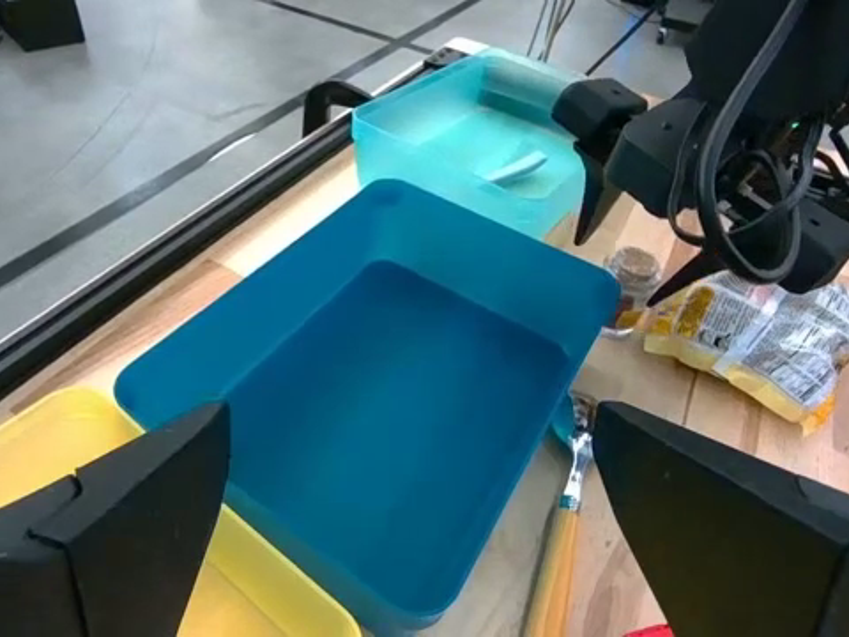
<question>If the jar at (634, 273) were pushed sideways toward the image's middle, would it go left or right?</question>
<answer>left</answer>
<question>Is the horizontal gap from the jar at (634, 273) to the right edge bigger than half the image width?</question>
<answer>no</answer>
